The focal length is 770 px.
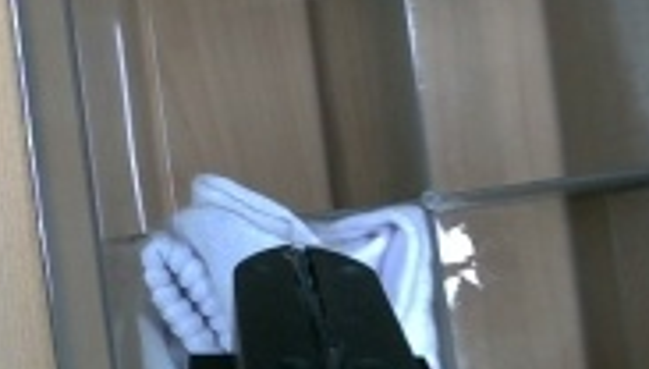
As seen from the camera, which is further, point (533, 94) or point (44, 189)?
point (533, 94)

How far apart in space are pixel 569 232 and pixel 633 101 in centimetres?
3.5

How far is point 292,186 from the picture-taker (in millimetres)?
195

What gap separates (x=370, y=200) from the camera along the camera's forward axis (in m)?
0.197

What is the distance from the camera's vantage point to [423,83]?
0.202 meters

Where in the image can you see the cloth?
(228, 253)

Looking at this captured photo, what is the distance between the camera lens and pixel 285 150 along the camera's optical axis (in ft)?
0.642

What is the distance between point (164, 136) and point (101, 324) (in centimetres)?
8.6

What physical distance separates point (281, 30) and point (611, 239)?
0.098m

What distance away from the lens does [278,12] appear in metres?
0.199

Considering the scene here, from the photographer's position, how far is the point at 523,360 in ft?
0.651

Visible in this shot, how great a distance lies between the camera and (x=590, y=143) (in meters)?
0.206

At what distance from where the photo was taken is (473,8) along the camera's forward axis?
0.673 ft

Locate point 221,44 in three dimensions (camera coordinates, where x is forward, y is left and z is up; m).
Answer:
(0.196, 0.026, 0.035)

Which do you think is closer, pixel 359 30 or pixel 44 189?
pixel 44 189

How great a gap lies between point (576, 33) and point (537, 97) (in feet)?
0.062

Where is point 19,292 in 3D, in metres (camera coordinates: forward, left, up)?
(0.186, 0.077, -0.027)
